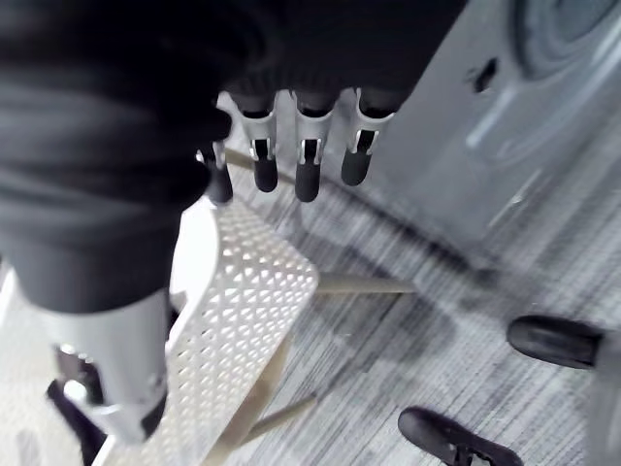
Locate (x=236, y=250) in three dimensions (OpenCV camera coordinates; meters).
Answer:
(-0.043, 0.000, 0.191)

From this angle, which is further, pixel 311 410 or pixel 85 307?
pixel 311 410

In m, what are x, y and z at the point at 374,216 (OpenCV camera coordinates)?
(0.153, -0.073, 0.658)

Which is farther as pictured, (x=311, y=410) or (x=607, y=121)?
(x=311, y=410)

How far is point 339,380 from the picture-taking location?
0.694 metres

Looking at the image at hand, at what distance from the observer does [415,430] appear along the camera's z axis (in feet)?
1.915

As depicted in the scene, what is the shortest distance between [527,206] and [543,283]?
140 mm

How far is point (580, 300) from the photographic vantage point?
0.516 m

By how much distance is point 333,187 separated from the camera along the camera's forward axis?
0.696 meters

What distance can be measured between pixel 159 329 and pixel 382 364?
0.650 m

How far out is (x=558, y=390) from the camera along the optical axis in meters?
0.530

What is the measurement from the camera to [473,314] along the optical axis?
0.579 m

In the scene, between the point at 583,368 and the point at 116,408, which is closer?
the point at 116,408

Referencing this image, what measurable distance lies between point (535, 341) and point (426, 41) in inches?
24.11

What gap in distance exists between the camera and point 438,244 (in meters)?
0.603

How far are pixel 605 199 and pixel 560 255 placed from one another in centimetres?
11.4

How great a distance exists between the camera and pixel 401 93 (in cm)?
9.0

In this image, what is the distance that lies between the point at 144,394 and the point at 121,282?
0.038 meters

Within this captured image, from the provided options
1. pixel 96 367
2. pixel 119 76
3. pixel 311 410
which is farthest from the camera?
pixel 311 410

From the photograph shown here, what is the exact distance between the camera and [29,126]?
43mm

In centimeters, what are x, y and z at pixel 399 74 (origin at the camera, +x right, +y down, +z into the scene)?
(2.5, -4.6, 7.9)

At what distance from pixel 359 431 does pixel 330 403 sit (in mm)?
83

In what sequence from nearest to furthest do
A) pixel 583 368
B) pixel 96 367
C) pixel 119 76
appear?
pixel 119 76 < pixel 96 367 < pixel 583 368
